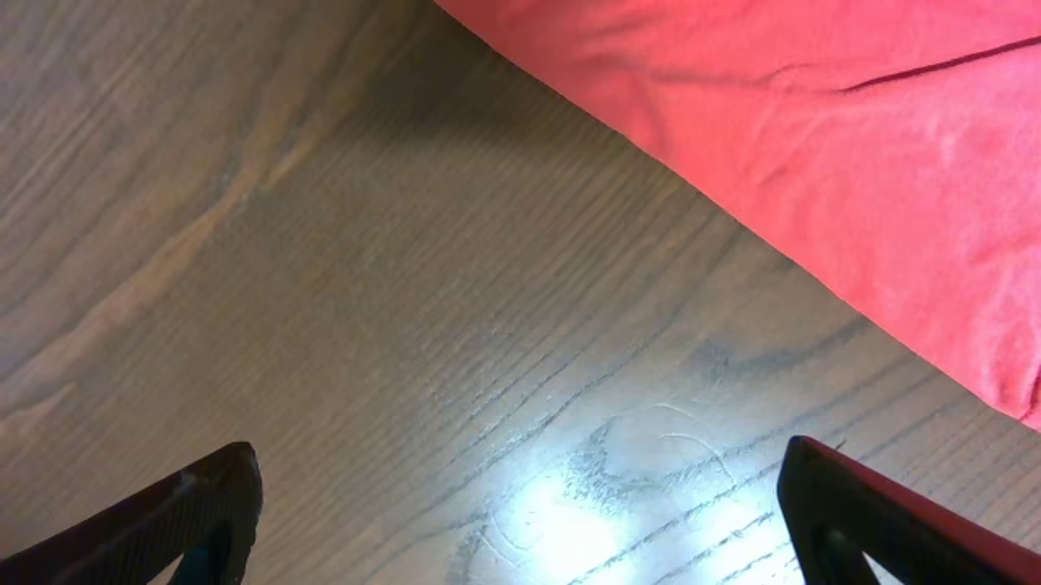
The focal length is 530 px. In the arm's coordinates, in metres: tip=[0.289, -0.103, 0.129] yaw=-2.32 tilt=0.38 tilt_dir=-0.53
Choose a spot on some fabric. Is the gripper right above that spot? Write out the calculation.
Fabric: pixel (840, 112)
Spot straight below the gripper: (544, 351)
Error right in the image: about 0.119 m
Error up in the image: about 0.100 m
Image right, in the arm's axes = (cos(yaw), sin(yaw)) = (cos(-2.32), sin(-2.32)) = (-0.681, -0.732)
Image up, in the arm's axes = (-sin(yaw), cos(yaw)) = (0.732, -0.681)
Move = error right * image right + error up * image up = 0.119 * (-0.681, -0.732) + 0.100 * (0.732, -0.681) = (-0.008, -0.155) m
New position = tip + move = (0.289, -0.103) + (-0.008, -0.155) = (0.281, -0.258) m
Distance to move = sqrt((-0.008)^2 + (-0.155)^2) = 0.155 m
Lined up (within 0.02 m)? 0.155 >= 0.02, so no
